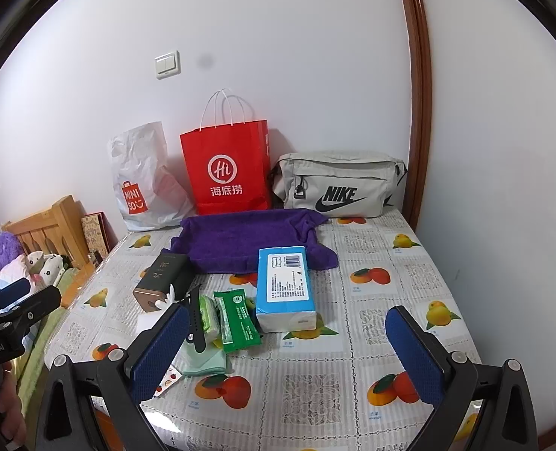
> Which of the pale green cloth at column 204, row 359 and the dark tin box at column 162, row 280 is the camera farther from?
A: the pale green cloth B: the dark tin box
B
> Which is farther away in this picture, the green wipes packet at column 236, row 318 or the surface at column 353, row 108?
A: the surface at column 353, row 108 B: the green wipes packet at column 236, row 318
A
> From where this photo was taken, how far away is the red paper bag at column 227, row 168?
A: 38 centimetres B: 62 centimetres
B
